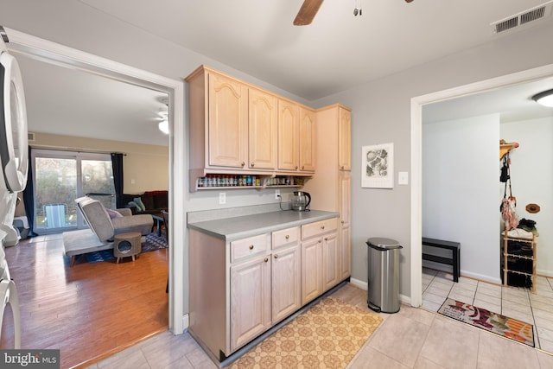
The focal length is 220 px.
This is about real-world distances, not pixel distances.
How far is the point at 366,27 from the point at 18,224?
7.45 metres

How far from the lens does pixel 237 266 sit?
167cm

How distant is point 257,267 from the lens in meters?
1.81

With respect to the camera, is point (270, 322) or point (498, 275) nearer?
point (270, 322)

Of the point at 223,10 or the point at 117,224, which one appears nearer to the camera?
the point at 223,10

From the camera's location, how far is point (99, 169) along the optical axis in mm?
6395

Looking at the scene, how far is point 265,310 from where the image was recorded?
6.16ft

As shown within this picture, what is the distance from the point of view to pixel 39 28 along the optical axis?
141 cm

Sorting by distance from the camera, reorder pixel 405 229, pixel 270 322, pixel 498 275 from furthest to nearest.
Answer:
pixel 498 275, pixel 405 229, pixel 270 322

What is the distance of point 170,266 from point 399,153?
263 cm

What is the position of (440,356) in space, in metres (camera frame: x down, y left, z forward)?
(1.33, -1.26, 1.72)

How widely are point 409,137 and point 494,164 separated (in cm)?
162

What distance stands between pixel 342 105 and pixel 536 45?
5.30 ft

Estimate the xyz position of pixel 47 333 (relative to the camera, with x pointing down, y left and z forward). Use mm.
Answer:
(1345, 2068, 2020)

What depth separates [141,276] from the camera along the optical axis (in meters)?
3.29

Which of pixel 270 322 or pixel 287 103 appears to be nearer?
pixel 270 322

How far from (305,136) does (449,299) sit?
2529 mm

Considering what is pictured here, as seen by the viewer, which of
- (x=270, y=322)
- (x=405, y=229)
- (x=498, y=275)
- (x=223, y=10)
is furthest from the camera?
(x=498, y=275)

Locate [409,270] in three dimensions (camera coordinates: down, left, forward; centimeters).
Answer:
(95, -147, 247)

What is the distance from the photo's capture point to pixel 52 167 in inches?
223

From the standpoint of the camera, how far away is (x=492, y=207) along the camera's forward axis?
10.0 ft

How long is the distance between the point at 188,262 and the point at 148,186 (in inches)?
247

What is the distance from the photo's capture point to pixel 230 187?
2.27 meters
